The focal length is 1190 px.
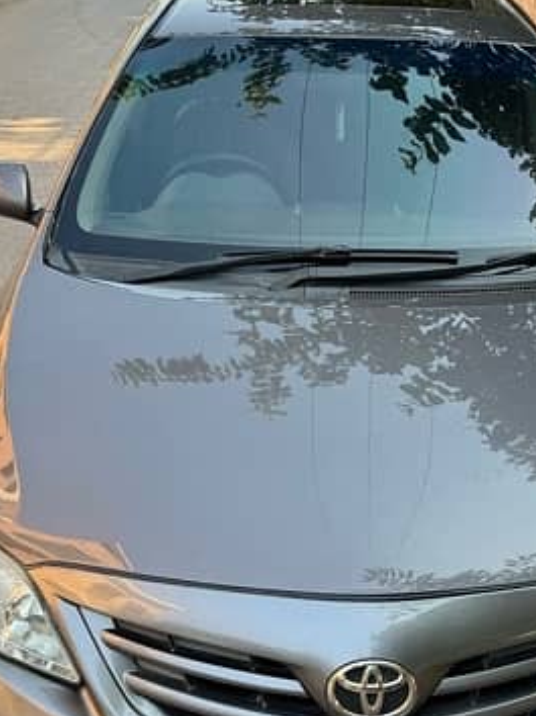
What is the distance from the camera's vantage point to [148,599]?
202 centimetres

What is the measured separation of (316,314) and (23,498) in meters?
0.78

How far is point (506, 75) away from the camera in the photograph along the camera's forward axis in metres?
3.41

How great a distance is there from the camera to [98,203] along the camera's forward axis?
10.2 feet

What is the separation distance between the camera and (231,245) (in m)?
2.94

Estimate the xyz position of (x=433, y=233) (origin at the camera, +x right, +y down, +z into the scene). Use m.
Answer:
(0.42, -0.31, 2.97)

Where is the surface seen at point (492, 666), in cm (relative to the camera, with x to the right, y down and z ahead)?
(37, 50, 199)

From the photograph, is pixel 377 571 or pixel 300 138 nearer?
pixel 377 571

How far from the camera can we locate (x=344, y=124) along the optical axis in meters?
3.23

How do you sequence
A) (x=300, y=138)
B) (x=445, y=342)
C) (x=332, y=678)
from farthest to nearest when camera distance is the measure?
1. (x=300, y=138)
2. (x=445, y=342)
3. (x=332, y=678)

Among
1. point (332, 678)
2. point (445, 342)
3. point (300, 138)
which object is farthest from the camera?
point (300, 138)

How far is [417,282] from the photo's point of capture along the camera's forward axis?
279cm

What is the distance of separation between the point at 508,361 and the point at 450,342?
13 cm

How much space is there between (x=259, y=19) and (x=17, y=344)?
148cm

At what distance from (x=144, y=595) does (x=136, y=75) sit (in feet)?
6.24

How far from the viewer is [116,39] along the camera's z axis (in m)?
13.0

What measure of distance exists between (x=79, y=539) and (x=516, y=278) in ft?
4.09

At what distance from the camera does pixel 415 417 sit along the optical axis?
2.33 metres

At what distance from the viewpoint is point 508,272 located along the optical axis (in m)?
2.83

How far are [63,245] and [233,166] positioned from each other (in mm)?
503

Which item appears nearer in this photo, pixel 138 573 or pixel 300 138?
pixel 138 573

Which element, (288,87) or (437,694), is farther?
(288,87)

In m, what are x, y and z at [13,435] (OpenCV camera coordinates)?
(-0.49, 0.15, 2.37)
